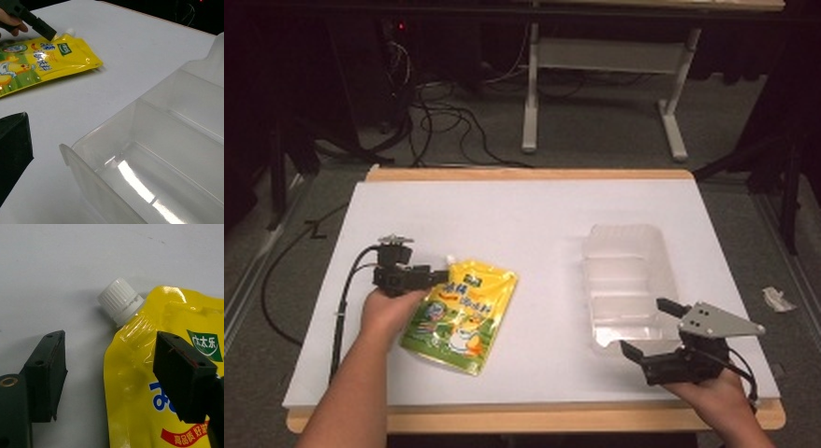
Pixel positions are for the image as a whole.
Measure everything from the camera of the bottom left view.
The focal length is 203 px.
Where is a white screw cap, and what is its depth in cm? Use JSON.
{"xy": [119, 300], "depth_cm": 11.7}
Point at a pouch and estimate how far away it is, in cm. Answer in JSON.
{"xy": [134, 401], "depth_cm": 10.0}
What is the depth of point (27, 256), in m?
0.132
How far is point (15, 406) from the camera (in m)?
0.054
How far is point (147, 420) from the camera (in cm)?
9.7
